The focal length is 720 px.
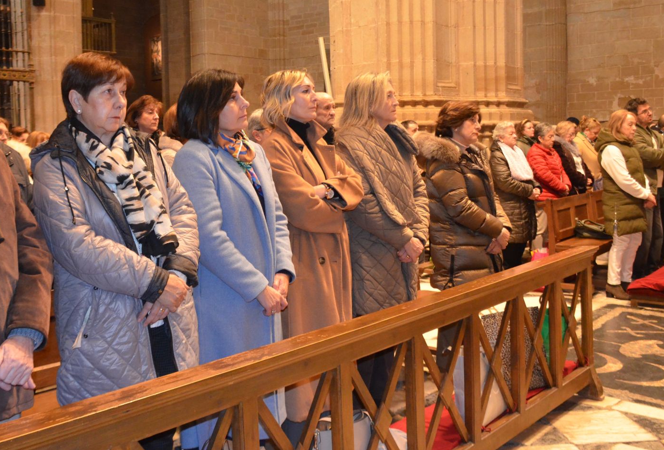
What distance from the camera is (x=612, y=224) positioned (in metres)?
6.16

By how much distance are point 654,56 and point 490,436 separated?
11777mm

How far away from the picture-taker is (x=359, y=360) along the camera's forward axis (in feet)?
10.6

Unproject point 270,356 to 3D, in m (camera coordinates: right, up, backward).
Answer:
(-0.17, -0.37, -2.02)

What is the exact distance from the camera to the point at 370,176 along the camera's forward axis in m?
3.36

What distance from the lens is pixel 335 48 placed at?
23.1 ft

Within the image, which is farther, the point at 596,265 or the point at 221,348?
the point at 596,265

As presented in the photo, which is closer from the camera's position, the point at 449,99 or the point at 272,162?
the point at 272,162

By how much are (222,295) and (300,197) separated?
1.85 feet

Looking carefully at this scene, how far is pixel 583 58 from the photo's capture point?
13668 millimetres

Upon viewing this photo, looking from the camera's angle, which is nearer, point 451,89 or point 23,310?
point 23,310

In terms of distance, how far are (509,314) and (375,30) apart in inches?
166

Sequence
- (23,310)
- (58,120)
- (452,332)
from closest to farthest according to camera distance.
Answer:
(23,310) → (452,332) → (58,120)

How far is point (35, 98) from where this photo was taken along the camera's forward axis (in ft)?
32.2

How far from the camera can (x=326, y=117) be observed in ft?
10.8

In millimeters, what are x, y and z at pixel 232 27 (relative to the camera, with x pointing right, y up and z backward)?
(-1896, 3744, -13547)

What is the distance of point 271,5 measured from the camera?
14437mm

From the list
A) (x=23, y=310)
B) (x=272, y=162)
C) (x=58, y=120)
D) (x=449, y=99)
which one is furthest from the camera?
(x=58, y=120)

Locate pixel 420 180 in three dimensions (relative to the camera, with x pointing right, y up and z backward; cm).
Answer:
(45, 23, -374)

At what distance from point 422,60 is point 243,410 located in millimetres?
5433

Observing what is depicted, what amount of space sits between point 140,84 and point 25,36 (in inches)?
363

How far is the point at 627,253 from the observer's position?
6.17m

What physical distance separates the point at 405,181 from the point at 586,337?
4.36 feet
